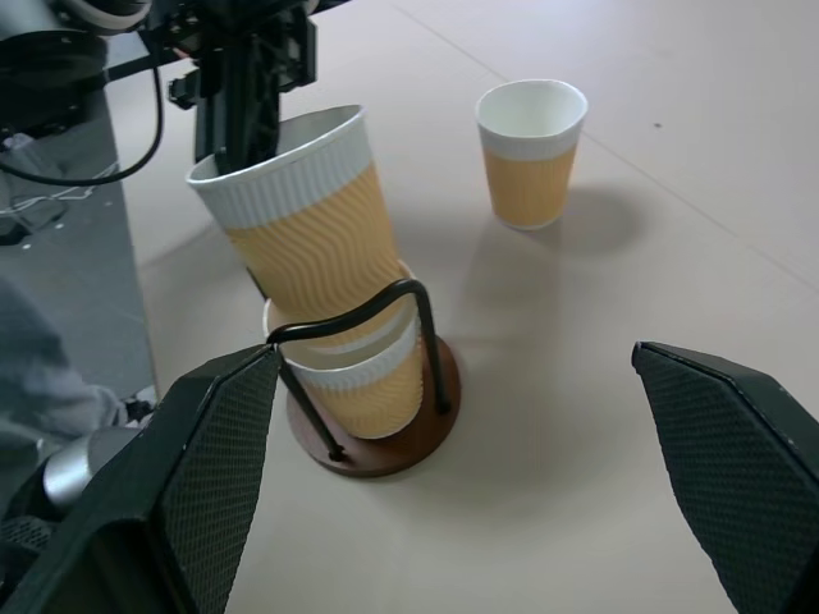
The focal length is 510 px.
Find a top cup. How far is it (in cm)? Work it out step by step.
Position in the image: (530, 120)
Endpoints: (504, 222), (538, 80)
Size in pixels = sqrt((538 - 504)**2 + (222 - 80)**2) = 146 px
True size ~ 10.1 cm
Depth = focal length * true size / size in pixels = 510 * 10.1 / 146 = 35.3 cm
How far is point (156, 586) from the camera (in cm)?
6.1
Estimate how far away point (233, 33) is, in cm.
20.6
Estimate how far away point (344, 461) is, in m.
0.280
